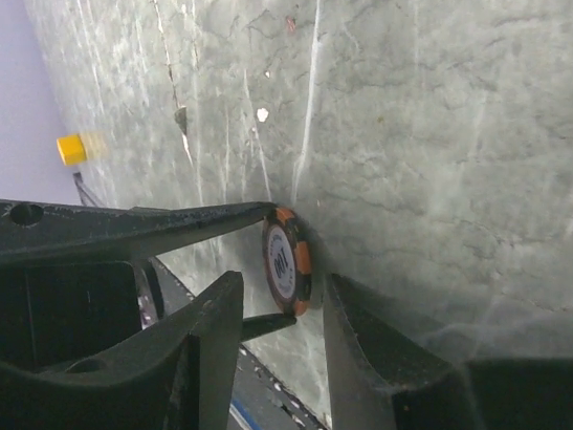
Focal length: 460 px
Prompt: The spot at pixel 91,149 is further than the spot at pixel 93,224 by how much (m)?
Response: 0.355 meters

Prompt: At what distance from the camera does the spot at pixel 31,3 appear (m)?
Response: 0.547 meters

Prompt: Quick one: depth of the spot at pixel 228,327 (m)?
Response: 0.119 meters

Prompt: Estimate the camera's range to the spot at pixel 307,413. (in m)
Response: 0.209 meters

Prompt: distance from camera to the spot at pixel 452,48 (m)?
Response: 0.087 meters

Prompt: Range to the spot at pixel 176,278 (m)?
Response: 0.352 meters

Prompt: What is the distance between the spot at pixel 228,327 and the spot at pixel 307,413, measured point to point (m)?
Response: 0.113 meters

